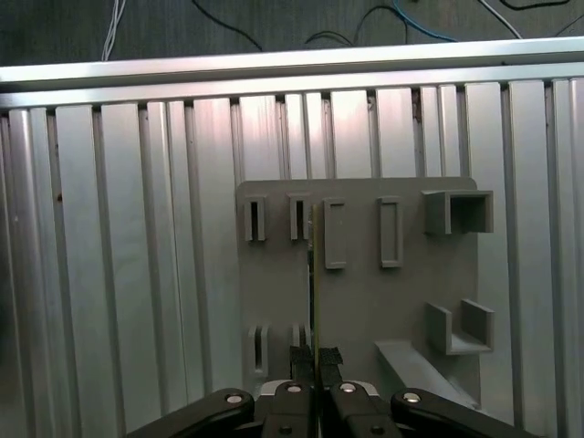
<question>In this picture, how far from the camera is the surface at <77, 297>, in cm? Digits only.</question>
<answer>31.3</answer>
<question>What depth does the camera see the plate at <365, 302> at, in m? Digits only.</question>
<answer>0.311</answer>
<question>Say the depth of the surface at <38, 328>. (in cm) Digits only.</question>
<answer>31.3</answer>
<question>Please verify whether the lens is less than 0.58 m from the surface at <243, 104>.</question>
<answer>yes</answer>
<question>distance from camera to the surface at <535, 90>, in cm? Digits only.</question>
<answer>31.7</answer>
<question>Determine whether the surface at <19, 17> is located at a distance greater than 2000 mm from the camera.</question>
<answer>no</answer>
